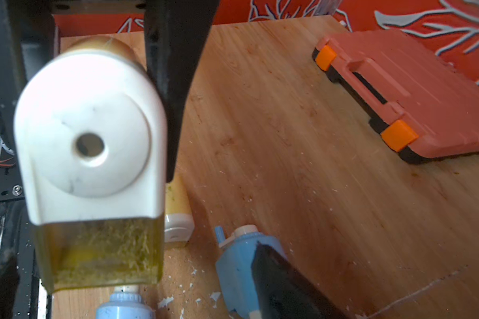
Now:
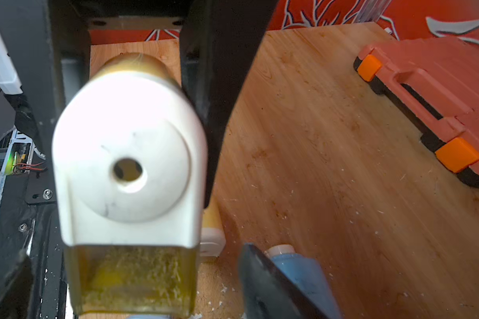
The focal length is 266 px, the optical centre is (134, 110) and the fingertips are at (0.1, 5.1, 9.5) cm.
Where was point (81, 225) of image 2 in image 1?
[47, 203]
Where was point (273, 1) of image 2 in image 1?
out of view
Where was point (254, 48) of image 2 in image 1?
[207, 25]
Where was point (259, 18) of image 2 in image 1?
out of view
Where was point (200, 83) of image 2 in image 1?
[160, 61]
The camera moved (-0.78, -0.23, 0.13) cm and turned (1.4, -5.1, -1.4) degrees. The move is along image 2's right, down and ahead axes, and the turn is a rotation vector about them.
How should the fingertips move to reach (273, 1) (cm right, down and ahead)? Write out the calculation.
Match in image 1: out of view, so can't triangulate
Depth ≈ 7.6 cm
Right of the camera ≈ 4.0 cm
Down from the camera ≈ -2.9 cm
Offset = (right, down, depth) − fingertips = (4.0, -2.9, 7.6) − (0.1, 5.1, 9.5) = (3.9, -8.0, -1.9) cm
Between the fingers? no
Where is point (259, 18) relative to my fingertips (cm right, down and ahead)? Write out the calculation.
Match in image 1: out of view, so can't triangulate
Depth ≈ 7.7 cm
Right of the camera ≈ 3.6 cm
Down from the camera ≈ -2.5 cm
Offset = (right, down, depth) − fingertips = (3.6, -2.5, 7.7) − (0.1, 5.1, 9.5) = (3.5, -7.6, -1.8) cm
Between the fingers? no
